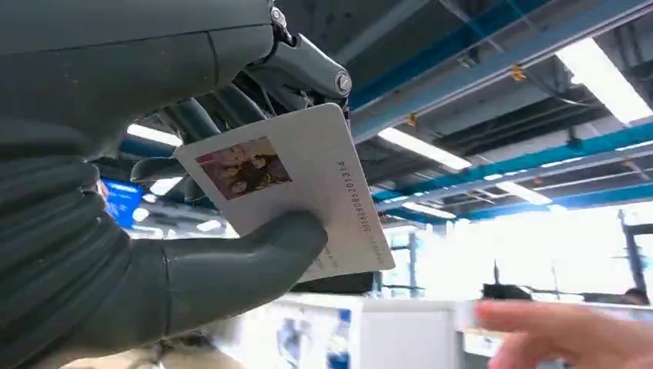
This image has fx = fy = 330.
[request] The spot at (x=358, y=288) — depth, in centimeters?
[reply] Around 61.7 cm
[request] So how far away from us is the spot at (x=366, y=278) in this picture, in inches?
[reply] Around 24.5 in
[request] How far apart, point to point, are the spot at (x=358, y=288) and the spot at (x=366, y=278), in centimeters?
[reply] Around 2.4 cm
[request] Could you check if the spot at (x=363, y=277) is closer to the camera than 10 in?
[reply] Nope
